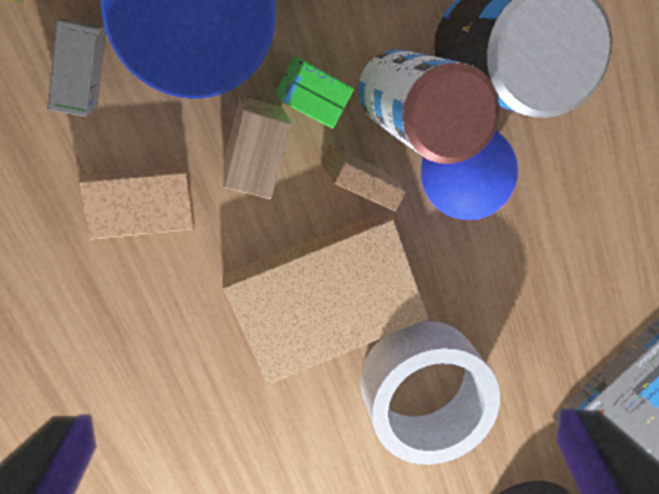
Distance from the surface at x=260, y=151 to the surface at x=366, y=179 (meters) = 0.070
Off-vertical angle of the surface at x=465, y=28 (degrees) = 0
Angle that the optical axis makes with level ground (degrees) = 69
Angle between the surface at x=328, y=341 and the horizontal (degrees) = 0
